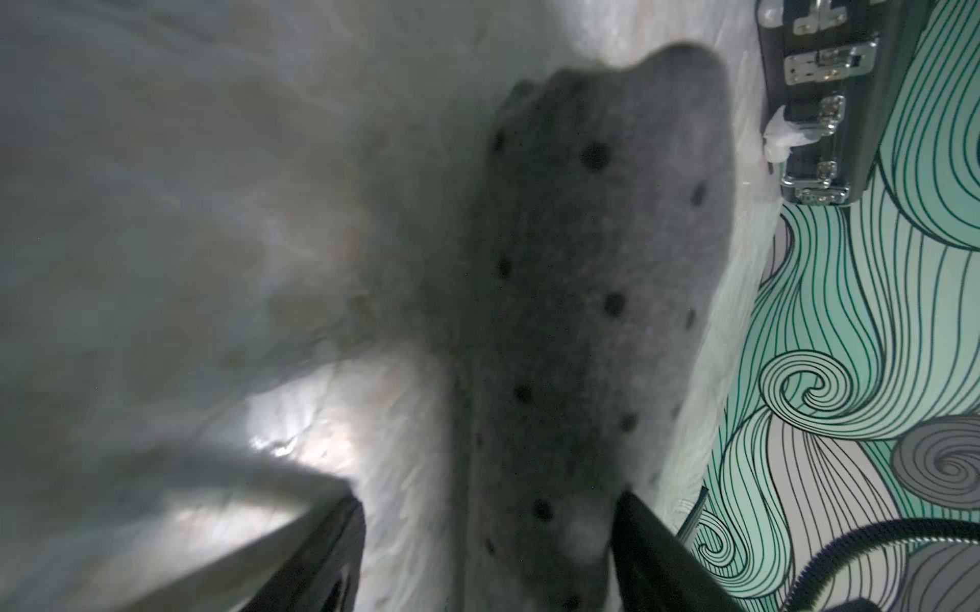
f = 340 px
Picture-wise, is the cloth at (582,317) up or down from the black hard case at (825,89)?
down
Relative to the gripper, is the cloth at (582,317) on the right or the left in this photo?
right
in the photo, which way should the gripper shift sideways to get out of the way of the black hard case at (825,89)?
left
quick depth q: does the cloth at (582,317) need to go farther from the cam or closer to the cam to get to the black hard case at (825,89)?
farther
